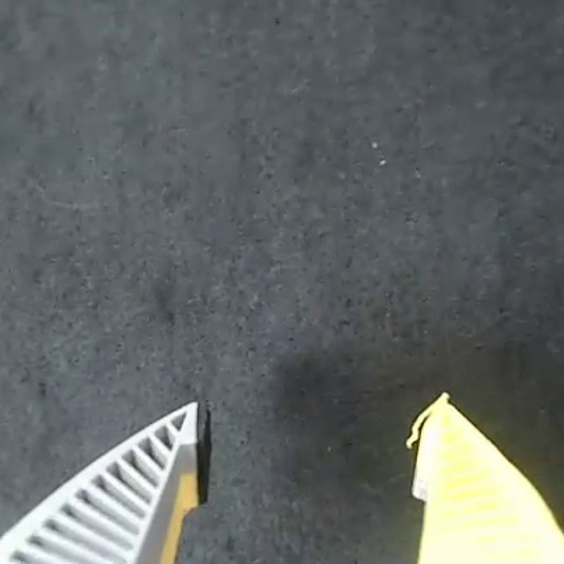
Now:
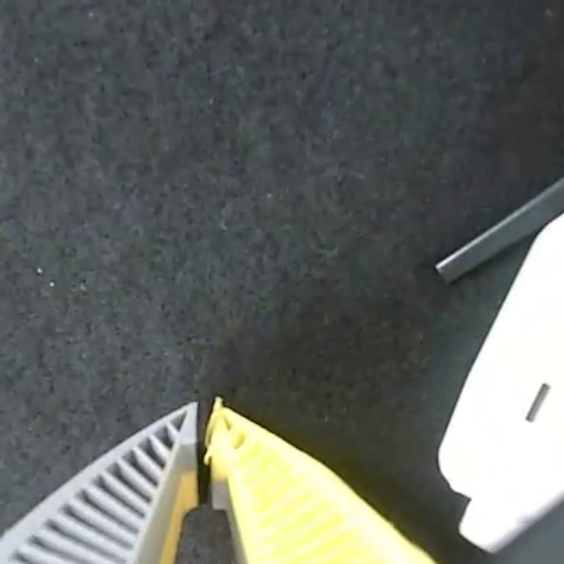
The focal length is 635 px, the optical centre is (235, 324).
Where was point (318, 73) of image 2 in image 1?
out of view
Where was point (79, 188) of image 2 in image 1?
[442, 74]
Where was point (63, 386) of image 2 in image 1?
[359, 264]
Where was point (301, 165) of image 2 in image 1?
out of view
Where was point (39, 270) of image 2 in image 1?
[372, 145]
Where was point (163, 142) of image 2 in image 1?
[549, 54]
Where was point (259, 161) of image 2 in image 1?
out of view
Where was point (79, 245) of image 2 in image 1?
[422, 132]
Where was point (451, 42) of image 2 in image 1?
out of view
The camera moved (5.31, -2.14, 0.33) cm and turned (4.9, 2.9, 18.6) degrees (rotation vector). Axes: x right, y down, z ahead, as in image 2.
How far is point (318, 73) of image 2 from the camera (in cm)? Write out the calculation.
In image 1: out of view, so can't triangulate
Estimated depth: about 12.7 cm
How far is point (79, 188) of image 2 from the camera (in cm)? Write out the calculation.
In image 1: (442, 74)
Lens distortion: small
Corrected for the turn = (442, 74) rotated by (-4.9, -2.9, -18.6) degrees = (324, 92)
Parallax in x = 324 - 79 = 245 px
Pixels from centre = 324 - 235 = 89 px
Depth = (focal length * move right - pixels from centre * move ahead) / parallax = (635 * 5.31 - 89 * 0.33) / 245 = (3371.85 - 29.37) / 245 = 3342.48 / 245 = 13.6 cm
